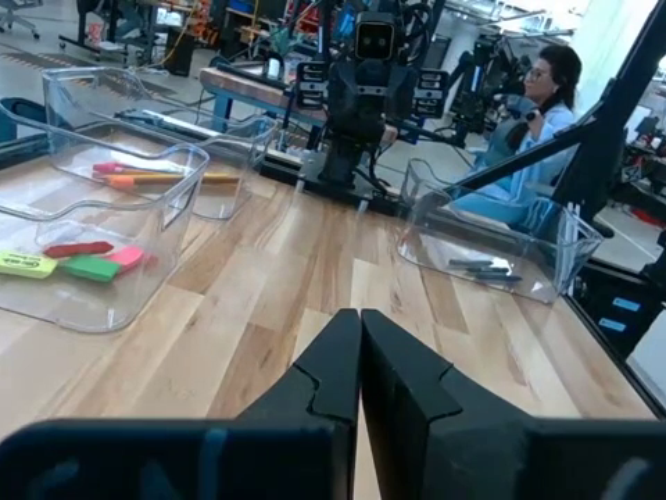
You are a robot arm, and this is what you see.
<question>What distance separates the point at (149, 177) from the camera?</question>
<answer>Its depth is about 57.2 cm.</answer>
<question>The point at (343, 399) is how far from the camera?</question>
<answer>Looks like 6.4 cm.</answer>
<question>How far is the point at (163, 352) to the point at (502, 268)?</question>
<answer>roughly 51.5 cm</answer>
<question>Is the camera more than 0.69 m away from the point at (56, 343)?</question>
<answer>Nope.</answer>
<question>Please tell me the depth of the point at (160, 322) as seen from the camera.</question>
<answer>Approximately 35.1 cm.</answer>
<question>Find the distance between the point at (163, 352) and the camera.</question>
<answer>Approximately 32.5 cm.</answer>
